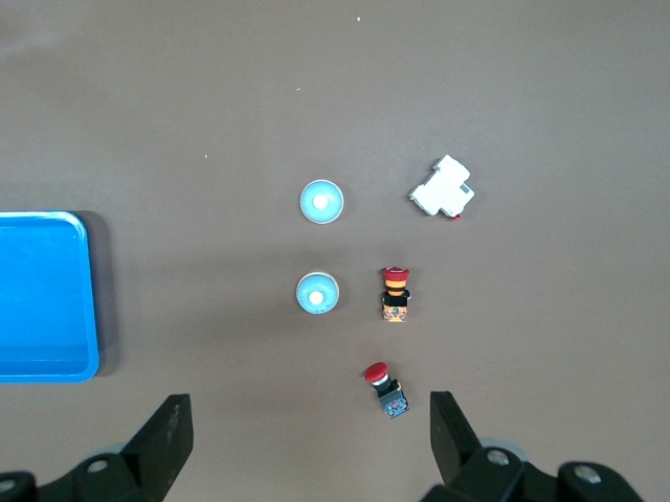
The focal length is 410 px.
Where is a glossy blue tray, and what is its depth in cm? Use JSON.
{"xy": [47, 316], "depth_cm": 63.5}
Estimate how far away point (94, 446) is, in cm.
66.5
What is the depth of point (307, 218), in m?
0.604
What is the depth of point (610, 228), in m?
0.589
